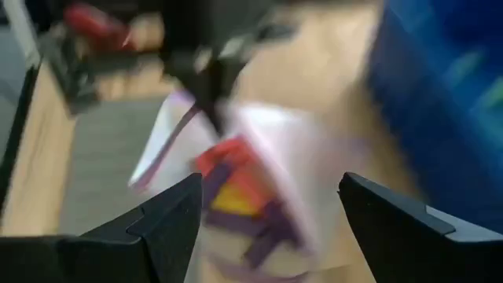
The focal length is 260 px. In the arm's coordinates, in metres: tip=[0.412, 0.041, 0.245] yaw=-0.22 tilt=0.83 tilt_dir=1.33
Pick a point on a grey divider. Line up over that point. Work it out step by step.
Grey divider: pixel (114, 126)
Where the gripper would land: (255, 244)
Gap right in the image ~ -0.225 m
Gap up in the image ~ 0.175 m
Image right, in the arm's axes = (cos(yaw), sin(yaw)) = (cos(-0.22), sin(-0.22)) = (0.976, -0.218)
Image up, in the arm's axes = (-sin(yaw), cos(yaw)) = (0.218, 0.976)
Move = gap right * image right + gap up * image up = -0.225 * (0.976, -0.218) + 0.175 * (0.218, 0.976) = (-0.181, 0.220) m
New position = tip + move = (0.412, 0.041) + (-0.181, 0.220) = (0.231, 0.261) m
Distance to move = sqrt((-0.181)**2 + 0.220**2) = 0.285 m
Already lined up (within 0.02 m)? 0.285 >= 0.02, so no
